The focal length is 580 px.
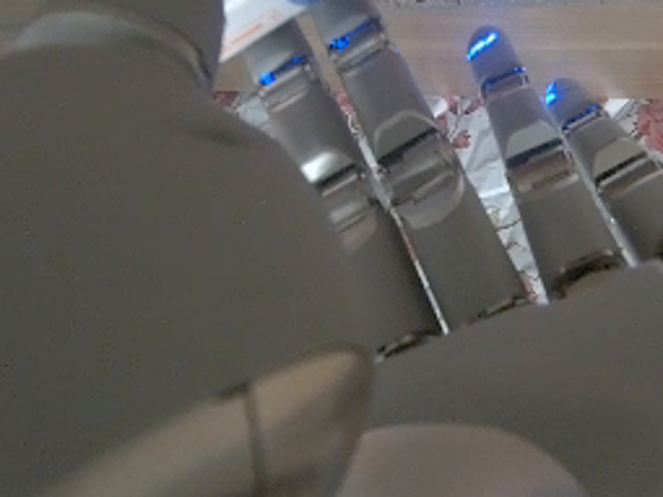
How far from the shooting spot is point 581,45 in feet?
1.190

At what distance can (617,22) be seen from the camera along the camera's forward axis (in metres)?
0.306

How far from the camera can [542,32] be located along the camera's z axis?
0.350 m

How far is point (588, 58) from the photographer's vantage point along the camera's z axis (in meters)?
0.384

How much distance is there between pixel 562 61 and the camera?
40.1cm
